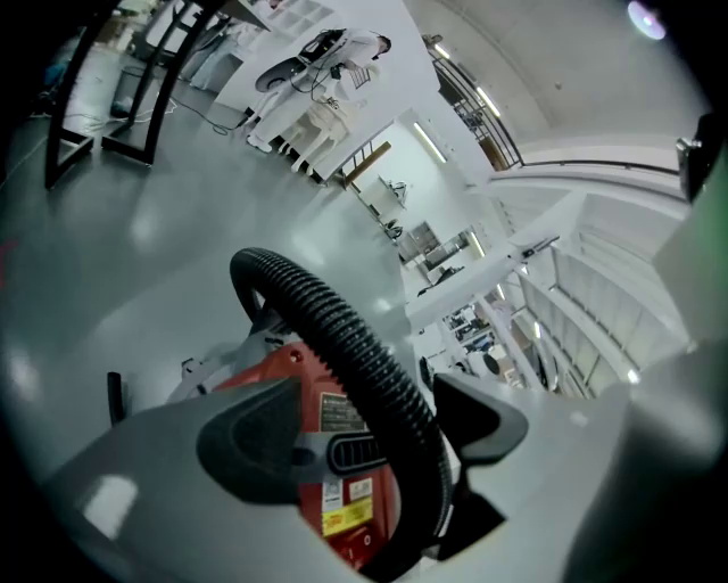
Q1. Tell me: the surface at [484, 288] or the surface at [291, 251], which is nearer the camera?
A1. Depth-wise, of the surface at [484, 288] and the surface at [291, 251], the nearer is the surface at [291, 251].

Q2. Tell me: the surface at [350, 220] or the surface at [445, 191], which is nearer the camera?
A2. Depth-wise, of the surface at [350, 220] and the surface at [445, 191], the nearer is the surface at [350, 220].

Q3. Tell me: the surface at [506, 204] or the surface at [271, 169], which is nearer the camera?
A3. Depth-wise, of the surface at [506, 204] and the surface at [271, 169], the nearer is the surface at [271, 169].

